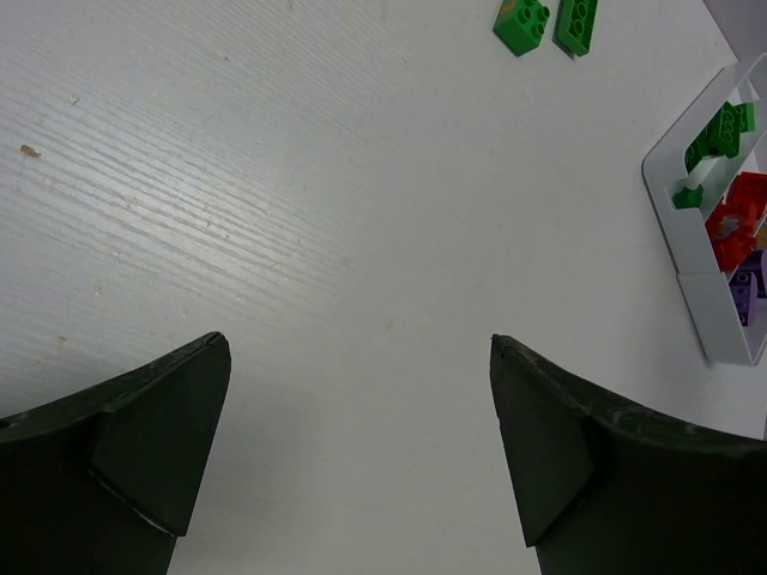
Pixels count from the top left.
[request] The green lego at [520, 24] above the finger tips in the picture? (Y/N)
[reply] Y
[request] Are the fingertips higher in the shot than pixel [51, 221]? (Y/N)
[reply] N
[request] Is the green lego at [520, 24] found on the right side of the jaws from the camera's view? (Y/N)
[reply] Y
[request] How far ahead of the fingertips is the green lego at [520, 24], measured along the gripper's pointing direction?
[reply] about 0.278 meters
